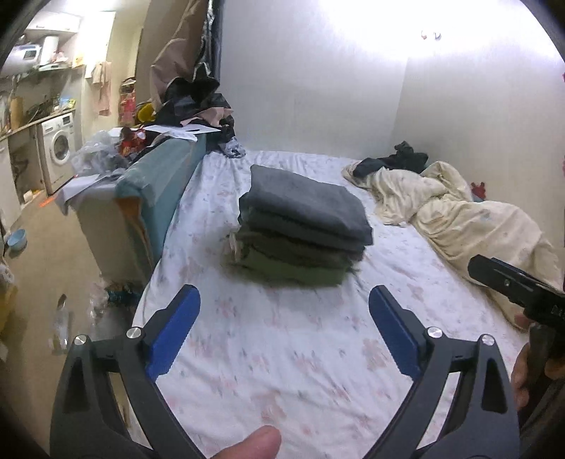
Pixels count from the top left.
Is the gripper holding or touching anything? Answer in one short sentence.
The gripper isn't holding anything between its jaws.
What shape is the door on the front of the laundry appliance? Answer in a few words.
It is round.
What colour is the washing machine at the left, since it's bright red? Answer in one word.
White
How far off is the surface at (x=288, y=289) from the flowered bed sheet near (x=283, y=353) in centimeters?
17.4 cm
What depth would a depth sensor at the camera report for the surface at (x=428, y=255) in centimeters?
71.6 cm
